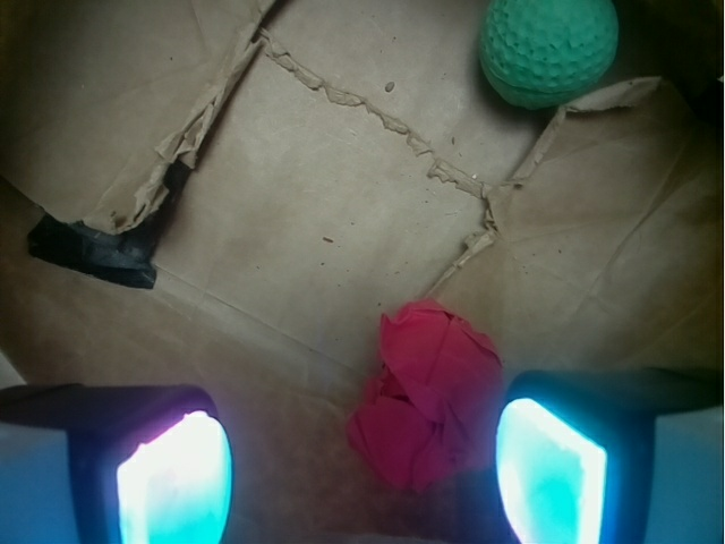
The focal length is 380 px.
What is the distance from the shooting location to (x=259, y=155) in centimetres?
13.7

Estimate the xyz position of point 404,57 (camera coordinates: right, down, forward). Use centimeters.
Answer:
(2.1, -7.7, 12.8)

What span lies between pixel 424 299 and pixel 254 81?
10.3cm

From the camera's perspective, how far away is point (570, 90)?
0.101 metres

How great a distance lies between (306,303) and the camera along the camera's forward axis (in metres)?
0.149

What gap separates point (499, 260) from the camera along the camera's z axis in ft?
0.467

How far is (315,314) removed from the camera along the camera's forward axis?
0.493 ft

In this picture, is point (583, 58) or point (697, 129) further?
point (697, 129)

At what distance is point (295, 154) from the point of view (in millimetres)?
137

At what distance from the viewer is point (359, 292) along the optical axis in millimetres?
148

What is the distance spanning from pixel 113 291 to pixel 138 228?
0.028 m

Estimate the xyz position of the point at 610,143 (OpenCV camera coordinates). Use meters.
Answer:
(0.093, -0.047, 0.125)

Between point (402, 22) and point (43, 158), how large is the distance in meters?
0.144

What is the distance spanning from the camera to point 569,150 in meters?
0.126

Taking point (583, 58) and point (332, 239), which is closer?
point (583, 58)

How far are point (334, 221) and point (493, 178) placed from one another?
0.199 ft

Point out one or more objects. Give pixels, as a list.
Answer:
- red paper (429, 394)
